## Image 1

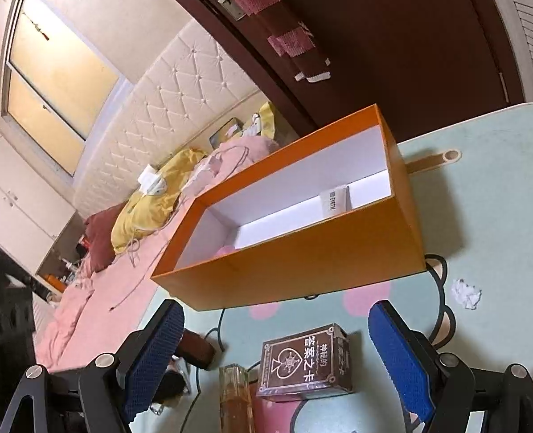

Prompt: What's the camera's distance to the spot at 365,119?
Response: 22 cm

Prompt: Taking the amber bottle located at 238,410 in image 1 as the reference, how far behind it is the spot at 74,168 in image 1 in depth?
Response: 134 cm

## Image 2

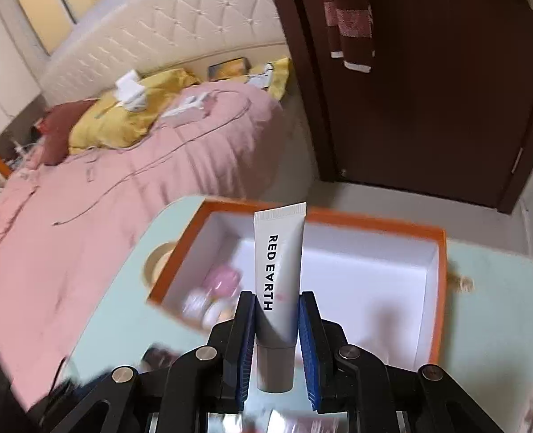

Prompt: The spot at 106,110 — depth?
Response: 87 cm

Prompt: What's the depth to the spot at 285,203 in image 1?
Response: 31 cm

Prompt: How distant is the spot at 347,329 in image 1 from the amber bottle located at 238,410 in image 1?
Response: 9 cm

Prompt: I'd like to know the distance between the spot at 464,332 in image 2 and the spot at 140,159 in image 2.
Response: 80 cm

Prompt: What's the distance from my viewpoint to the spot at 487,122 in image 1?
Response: 19 cm

